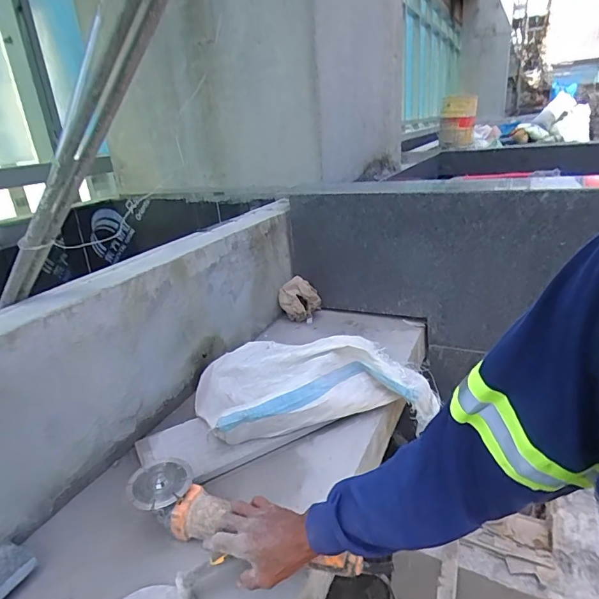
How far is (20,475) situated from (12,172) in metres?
1.864

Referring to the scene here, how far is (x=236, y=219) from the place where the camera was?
1364mm

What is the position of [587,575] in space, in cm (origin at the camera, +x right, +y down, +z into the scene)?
(69.9, 66.8, 103.7)

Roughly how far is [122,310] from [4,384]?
24.4 cm

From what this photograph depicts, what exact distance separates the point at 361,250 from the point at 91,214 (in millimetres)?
1370

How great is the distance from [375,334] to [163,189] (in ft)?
3.757

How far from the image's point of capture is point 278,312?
4.770 feet

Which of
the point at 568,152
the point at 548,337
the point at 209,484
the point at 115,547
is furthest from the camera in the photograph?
the point at 568,152

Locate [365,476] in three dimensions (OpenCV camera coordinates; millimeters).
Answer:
(80, 215, 518)

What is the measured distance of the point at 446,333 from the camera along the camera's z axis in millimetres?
1367

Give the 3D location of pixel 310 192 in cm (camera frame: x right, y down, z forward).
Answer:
(3.5, -35.9, 143.5)

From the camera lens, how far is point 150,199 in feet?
6.330

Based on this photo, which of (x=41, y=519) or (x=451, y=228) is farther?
(x=451, y=228)

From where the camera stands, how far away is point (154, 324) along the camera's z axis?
96.6 cm

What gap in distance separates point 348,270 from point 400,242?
201mm

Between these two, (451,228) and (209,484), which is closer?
(209,484)

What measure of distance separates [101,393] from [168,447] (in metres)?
0.179

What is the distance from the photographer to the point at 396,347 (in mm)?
1315

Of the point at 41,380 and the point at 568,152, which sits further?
the point at 568,152

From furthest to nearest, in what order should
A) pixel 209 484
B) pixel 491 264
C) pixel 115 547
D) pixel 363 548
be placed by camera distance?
pixel 491 264 → pixel 209 484 → pixel 115 547 → pixel 363 548

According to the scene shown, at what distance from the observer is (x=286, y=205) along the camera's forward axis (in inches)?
61.73

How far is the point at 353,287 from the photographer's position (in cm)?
145.2

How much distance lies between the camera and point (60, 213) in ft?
2.349
